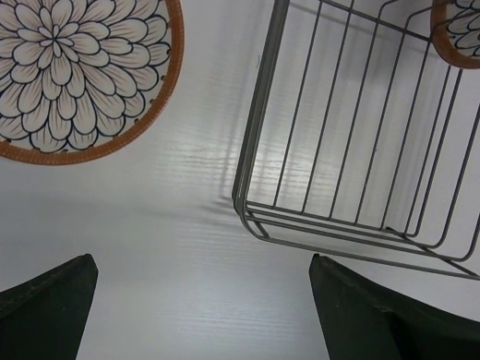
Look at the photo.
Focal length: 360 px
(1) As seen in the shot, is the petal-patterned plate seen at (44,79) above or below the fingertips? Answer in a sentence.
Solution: The petal-patterned plate seen at (44,79) appears above the fingertips in the shot.
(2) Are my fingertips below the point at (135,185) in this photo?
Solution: Yes.
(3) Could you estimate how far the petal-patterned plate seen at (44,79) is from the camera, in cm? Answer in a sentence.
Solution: The camera is 29.4 centimeters from the petal-patterned plate seen at (44,79).
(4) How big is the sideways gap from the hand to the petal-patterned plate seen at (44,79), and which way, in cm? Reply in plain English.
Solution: 13.3 centimeters to the left to line up with the petal-patterned plate seen at (44,79).
